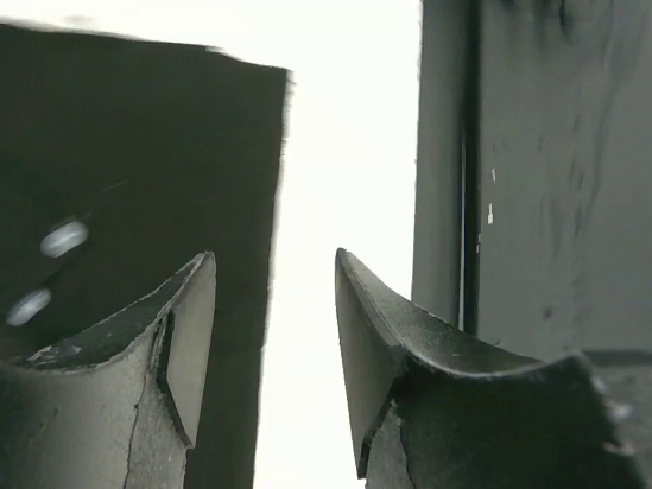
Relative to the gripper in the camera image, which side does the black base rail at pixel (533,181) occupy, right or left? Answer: right
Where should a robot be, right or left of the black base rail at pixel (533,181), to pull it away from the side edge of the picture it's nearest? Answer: left
